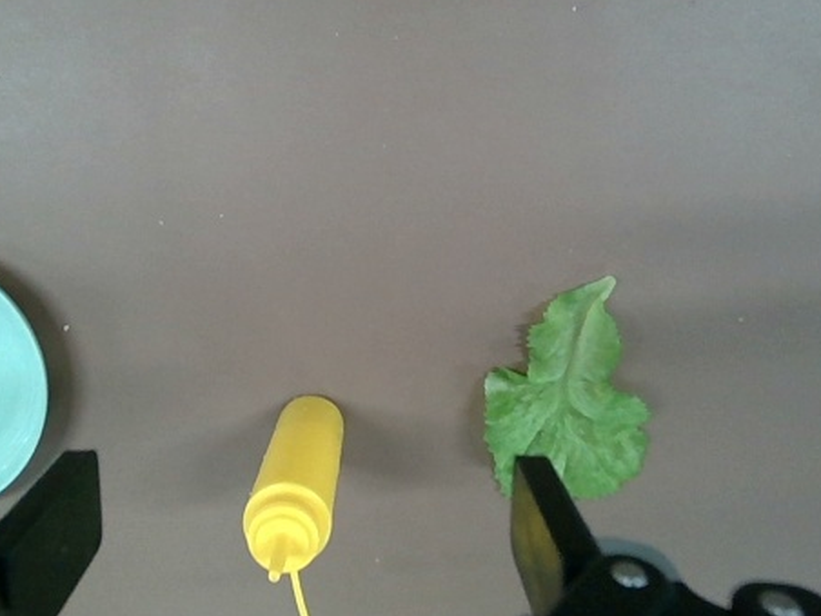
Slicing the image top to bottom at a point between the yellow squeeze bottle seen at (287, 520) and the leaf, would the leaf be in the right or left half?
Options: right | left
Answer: right
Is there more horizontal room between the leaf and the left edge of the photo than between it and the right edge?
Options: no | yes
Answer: yes
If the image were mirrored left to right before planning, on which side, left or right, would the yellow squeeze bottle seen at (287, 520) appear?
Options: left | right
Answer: right
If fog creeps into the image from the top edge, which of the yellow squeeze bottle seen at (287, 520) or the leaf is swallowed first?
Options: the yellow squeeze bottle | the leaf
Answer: the leaf
